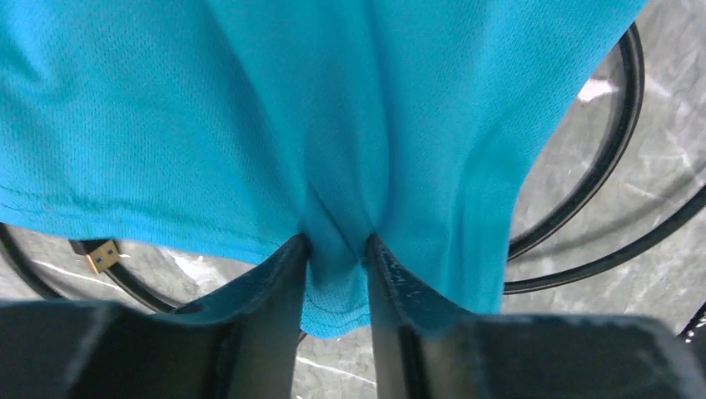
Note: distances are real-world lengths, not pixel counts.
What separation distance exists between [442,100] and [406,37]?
0.98 inches

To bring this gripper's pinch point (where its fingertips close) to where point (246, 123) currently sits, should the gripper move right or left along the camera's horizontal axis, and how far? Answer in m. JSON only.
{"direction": "left", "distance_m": 0.033}

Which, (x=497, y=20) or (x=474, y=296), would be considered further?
(x=474, y=296)

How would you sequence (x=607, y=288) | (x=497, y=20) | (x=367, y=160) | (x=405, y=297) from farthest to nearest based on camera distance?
(x=607, y=288)
(x=367, y=160)
(x=497, y=20)
(x=405, y=297)

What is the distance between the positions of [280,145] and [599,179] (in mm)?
133

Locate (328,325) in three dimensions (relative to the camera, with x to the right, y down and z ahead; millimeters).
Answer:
(-11, 56, 162)

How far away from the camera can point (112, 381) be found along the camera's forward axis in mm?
31

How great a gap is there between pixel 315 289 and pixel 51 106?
0.120 meters

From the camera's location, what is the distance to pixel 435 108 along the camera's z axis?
0.426 ft

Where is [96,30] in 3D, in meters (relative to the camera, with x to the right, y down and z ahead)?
(-0.083, -0.056, 0.115)

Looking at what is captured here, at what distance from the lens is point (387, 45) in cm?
12.3

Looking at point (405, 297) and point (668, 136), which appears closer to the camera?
point (405, 297)

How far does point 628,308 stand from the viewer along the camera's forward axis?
188mm

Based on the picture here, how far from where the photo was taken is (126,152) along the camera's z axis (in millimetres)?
136

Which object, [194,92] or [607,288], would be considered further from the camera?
[607,288]

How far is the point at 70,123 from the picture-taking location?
0.131 meters

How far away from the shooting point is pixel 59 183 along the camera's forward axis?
0.140m

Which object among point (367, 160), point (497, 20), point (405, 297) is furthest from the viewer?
point (367, 160)

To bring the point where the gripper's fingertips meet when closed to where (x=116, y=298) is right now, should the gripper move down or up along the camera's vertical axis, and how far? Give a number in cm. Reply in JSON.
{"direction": "down", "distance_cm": 3.1}

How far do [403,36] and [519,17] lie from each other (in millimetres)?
38

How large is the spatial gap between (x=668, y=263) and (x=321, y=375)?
7.46 inches

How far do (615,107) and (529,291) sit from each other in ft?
0.293

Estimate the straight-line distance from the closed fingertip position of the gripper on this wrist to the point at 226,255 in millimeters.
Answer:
50

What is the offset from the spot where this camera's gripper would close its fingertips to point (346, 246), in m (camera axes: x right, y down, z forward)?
(0.004, 0.001, 0.001)

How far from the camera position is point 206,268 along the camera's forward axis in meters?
0.169

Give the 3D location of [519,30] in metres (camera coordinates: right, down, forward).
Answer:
(0.055, -0.057, 0.118)

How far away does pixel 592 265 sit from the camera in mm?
170
